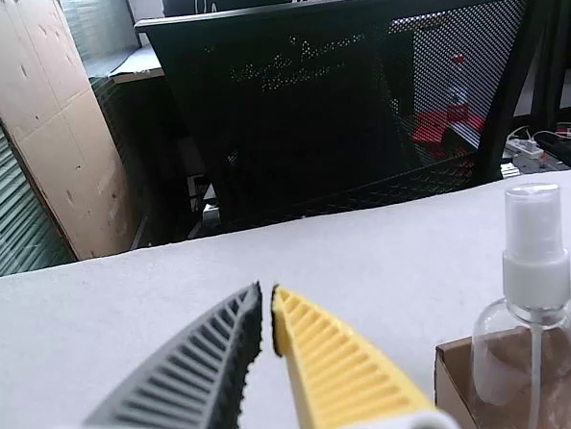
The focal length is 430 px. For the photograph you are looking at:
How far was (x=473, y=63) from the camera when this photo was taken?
1.674ft

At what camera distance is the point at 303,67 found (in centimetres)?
49.5

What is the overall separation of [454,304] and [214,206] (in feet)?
1.42

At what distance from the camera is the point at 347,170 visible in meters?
0.61

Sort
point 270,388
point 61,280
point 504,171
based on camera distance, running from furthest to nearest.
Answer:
point 504,171 > point 61,280 > point 270,388

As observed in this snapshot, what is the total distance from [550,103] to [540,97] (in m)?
0.04

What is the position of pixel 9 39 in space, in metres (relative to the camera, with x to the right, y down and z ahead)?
(-0.513, -0.324, 0.811)

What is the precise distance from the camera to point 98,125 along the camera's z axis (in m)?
1.10

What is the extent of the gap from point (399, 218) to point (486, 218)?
0.252 ft

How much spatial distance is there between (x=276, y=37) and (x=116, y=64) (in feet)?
3.60

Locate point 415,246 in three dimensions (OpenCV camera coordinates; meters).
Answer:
(0.114, 0.028, 0.379)

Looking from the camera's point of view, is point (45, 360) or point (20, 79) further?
point (20, 79)

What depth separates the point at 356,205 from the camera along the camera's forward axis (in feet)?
2.12

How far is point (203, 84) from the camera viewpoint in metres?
0.50

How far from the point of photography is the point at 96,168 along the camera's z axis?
105.1 cm

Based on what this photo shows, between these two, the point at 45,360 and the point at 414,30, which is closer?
the point at 45,360

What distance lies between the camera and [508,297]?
0.17m

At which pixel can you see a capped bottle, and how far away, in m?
(522, 357), 0.169 m
